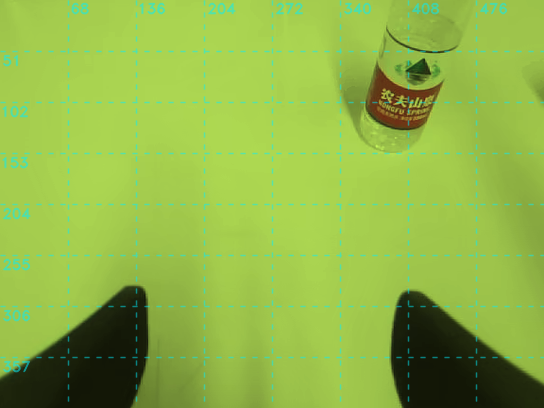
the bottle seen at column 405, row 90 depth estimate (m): 0.399
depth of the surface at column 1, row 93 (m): 0.501
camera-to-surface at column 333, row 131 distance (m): 0.483
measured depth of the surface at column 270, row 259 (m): 0.384
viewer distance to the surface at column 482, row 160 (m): 0.464
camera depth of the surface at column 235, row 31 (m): 0.593
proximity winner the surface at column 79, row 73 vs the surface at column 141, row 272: surface at column 141, row 272
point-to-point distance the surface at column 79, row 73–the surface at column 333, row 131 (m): 0.298
